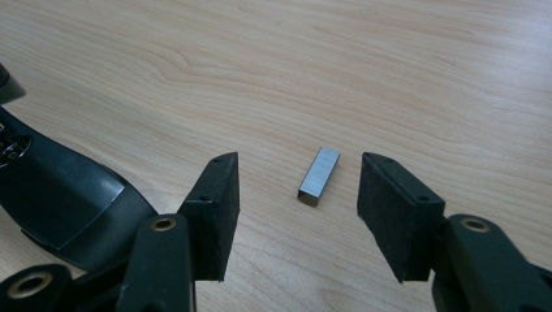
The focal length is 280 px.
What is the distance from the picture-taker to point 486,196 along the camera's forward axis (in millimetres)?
163

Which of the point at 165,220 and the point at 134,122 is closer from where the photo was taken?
the point at 165,220

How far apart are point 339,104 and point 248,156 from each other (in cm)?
8.2

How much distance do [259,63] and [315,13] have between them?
0.345ft

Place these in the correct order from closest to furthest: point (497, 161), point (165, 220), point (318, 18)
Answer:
1. point (165, 220)
2. point (497, 161)
3. point (318, 18)

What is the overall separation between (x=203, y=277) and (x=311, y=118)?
0.150m

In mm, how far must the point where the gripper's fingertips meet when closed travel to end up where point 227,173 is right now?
36

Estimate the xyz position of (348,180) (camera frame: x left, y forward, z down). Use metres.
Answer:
(-0.044, 0.172, 0.015)

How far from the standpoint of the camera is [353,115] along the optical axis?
0.206 meters

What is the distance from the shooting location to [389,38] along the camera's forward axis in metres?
0.269

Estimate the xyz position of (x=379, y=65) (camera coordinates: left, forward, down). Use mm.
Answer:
(-89, 242, -78)

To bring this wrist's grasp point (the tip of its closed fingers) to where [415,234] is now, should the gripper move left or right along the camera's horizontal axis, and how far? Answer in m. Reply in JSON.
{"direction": "right", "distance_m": 0.026}

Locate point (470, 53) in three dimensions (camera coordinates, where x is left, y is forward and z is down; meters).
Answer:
(-0.174, 0.251, -0.091)

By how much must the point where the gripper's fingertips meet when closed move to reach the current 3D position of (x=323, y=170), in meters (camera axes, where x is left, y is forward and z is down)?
(-0.019, 0.053, 0.002)

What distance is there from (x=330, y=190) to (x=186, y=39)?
20.6cm

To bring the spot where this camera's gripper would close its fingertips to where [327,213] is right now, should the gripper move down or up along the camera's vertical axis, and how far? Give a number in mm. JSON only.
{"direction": "down", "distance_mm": 26}

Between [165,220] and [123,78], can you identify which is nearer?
[165,220]

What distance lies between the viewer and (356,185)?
0.170 metres

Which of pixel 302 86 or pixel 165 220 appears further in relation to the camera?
pixel 302 86

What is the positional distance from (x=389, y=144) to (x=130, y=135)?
7.01 inches

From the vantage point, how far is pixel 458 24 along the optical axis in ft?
0.930

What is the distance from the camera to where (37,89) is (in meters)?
0.232

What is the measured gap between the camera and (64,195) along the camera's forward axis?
0.152 m

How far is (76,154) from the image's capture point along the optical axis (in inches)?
6.74

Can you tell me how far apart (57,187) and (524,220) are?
25.8 cm

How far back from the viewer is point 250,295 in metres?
0.134

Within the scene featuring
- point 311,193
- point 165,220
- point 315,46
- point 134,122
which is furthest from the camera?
point 315,46
